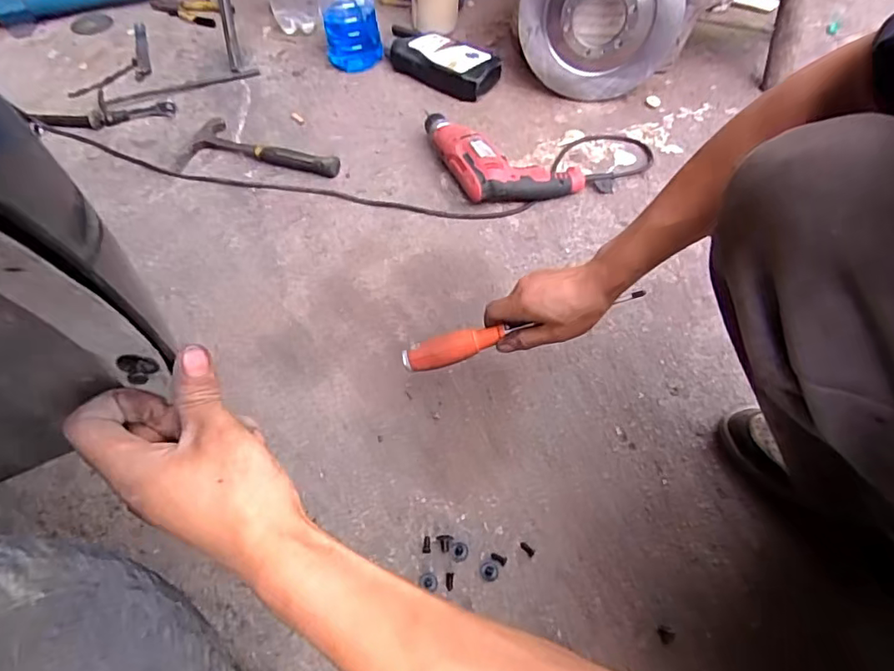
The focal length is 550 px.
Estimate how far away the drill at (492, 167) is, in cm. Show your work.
Opposite edges: (424, 125), (585, 186)
True size ≈ 28.7 cm
Size in pixels = sqrt((585 - 424)^2 + (186 - 125)^2) = 172 px
Distance = focal length * true size / size in pixels = 550 * 28.7 / 172 = 91.8 cm
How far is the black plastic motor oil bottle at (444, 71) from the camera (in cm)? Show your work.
Opposite edges: (390, 44), (496, 83)
True size ≈ 22.2 cm
Size in pixels = sqrt((496 - 390)^2 + (83 - 44)^2) = 113 px
Distance = focal length * true size / size in pixels = 550 * 22.2 / 113 = 108.1 cm
